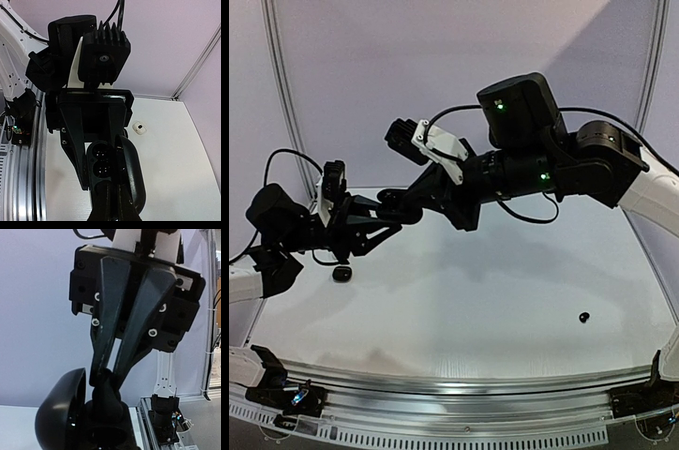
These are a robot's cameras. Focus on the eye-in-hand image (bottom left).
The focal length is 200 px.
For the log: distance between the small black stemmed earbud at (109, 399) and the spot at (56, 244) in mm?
Approximately 779 mm
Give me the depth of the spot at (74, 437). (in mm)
Approximately 72 mm
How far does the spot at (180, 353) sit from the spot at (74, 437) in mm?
Approximately 807 mm
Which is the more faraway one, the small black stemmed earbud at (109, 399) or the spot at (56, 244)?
The spot at (56, 244)
